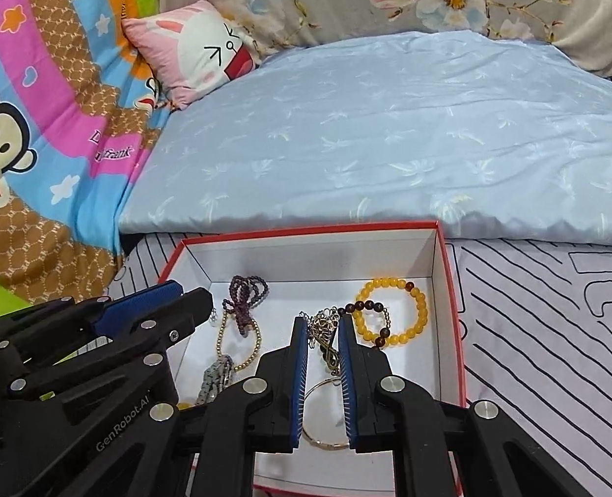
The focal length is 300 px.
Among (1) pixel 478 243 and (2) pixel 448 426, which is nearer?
(2) pixel 448 426

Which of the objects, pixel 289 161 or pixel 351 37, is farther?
pixel 351 37

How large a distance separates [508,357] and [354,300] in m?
0.138

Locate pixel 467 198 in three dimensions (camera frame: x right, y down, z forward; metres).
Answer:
(0.152, -0.048, 0.256)

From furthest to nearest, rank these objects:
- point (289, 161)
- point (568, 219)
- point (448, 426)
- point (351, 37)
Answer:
point (351, 37), point (289, 161), point (568, 219), point (448, 426)

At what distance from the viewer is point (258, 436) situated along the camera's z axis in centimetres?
6.2

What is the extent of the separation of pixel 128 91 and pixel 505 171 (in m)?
0.822

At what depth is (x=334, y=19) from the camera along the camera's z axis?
0.763m

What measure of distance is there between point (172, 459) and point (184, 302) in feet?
0.298

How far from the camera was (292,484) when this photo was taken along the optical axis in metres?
0.157

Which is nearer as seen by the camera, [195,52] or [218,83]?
[195,52]

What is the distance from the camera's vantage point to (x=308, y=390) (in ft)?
0.694

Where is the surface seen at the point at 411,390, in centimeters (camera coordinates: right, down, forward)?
(2.7, 3.7, 7.0)

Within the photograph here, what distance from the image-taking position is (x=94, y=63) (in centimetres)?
49.3

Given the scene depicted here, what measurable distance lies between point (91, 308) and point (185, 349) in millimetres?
155

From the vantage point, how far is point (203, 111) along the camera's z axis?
25.36 inches

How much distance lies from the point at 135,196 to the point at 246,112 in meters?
0.269

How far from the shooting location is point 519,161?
0.279 m

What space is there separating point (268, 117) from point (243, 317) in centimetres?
38.0

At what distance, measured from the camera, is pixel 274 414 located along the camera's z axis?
0.069 metres

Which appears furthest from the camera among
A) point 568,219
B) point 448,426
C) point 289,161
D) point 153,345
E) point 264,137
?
point 264,137

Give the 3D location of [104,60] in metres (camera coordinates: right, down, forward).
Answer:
(-0.512, -0.467, 0.526)

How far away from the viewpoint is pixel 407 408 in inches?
2.50
